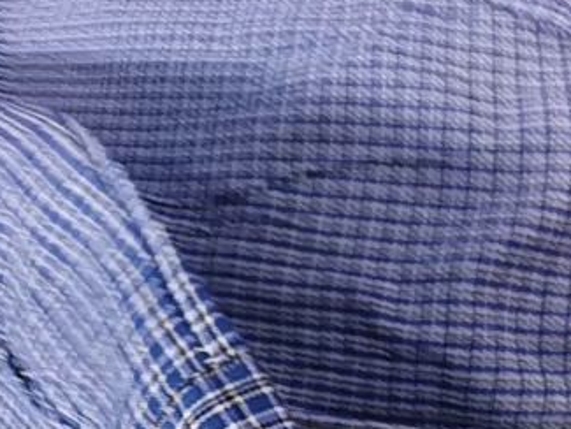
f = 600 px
Query: Work out how far pixel 67,213 is from pixel 104,71. (in inches) Roughly is fine. Return JSON.
Result: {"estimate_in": 5}
Query: Which one is closer to the lens, pixel 104,71 or pixel 332,231, in this image? Return JSON.
Result: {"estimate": "pixel 332,231"}
Query: How far does the camera sit from pixel 169,287? (in inches) Roughly is fine. Return JSON.
Result: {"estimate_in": 5}
Query: If you measured from the camera, would pixel 533,36 or pixel 55,155 be closer? Return JSON.
Result: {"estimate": "pixel 55,155"}
Query: Compare the depth of pixel 566,201 and pixel 67,213; which is closer to the camera? Return JSON.
Result: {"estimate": "pixel 67,213"}
Query: Give an estimate of the distance between pixel 169,287 and pixel 533,36. (in inches) Roughly is fine. Return JSON.
Result: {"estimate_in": 7}
Query: Tell me how far it is between pixel 566,201 and pixel 332,231. (in inches) Roughly is fine. Return JSON.
Result: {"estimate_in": 3}
